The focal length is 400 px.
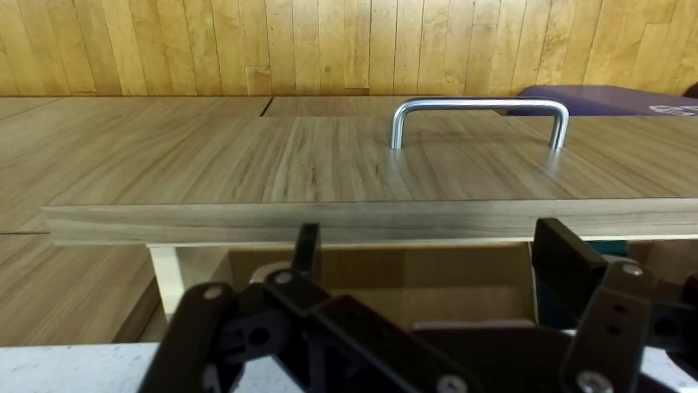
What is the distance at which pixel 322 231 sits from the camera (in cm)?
18.4

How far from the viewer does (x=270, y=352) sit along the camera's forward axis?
0.392ft

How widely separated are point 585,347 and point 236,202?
0.140m

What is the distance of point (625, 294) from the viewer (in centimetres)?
9.9

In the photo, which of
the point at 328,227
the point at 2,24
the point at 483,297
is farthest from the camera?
the point at 2,24

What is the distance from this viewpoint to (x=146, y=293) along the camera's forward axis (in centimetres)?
27.1

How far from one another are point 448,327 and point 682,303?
0.069m

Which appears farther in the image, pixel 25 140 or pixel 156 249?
pixel 25 140

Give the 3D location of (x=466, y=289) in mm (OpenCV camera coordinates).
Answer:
(90, 73, 313)

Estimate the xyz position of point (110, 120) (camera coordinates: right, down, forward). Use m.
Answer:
(-0.405, -0.127, 0.673)

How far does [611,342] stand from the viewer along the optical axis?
0.082 metres

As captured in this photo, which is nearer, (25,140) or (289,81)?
(25,140)

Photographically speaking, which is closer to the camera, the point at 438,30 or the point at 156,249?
the point at 156,249

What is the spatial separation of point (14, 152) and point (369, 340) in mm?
630

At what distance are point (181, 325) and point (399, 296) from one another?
229mm

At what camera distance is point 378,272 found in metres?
0.299

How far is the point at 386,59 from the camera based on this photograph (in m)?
0.937

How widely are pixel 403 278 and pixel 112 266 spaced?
0.216 metres

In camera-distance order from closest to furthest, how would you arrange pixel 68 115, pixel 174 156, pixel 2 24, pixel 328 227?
pixel 328 227 < pixel 174 156 < pixel 68 115 < pixel 2 24

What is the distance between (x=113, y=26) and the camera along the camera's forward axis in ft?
2.872

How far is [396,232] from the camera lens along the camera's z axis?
0.187 m

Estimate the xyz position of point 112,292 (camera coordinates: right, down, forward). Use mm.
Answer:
(-160, 65, 268)

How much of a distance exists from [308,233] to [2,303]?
24.4cm
